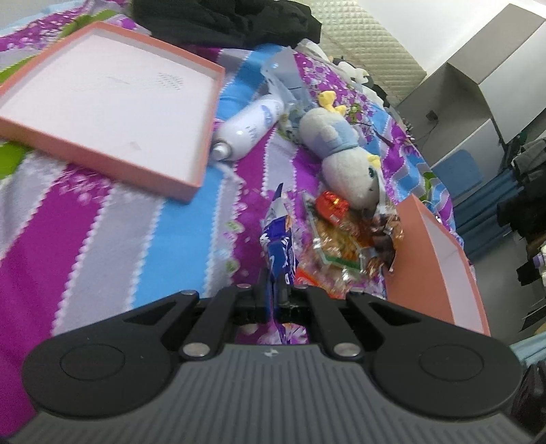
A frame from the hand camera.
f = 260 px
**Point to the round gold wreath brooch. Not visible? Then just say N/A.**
N/A

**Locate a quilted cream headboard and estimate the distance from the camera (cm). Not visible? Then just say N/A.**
(368, 44), 152.9 centimeters

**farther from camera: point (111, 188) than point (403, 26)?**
no

